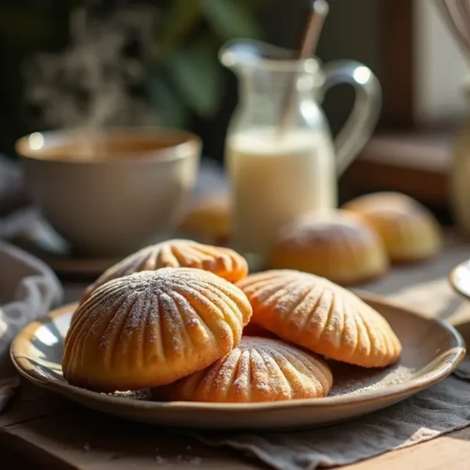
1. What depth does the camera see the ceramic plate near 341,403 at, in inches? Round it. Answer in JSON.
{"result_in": 27}
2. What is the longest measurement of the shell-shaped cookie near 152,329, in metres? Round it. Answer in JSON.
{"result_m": 0.09}
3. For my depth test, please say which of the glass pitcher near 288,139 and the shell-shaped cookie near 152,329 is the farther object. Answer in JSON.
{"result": "glass pitcher"}
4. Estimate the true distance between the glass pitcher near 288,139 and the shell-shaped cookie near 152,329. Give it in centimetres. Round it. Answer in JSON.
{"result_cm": 33}
